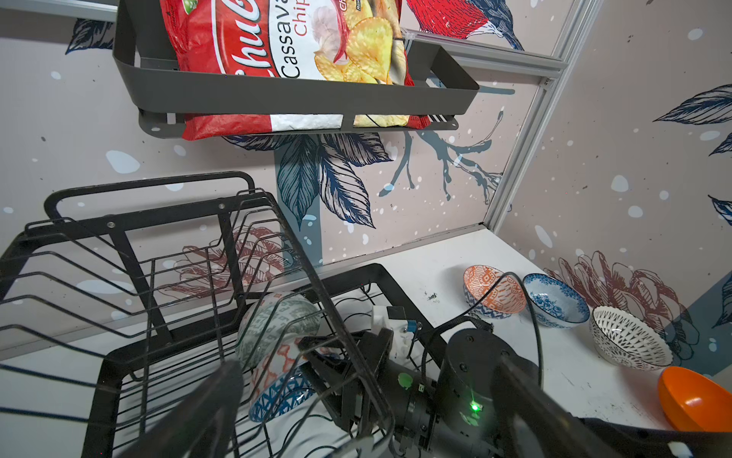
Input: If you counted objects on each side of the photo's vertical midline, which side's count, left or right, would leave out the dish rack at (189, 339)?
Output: right
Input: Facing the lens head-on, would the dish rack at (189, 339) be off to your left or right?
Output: right
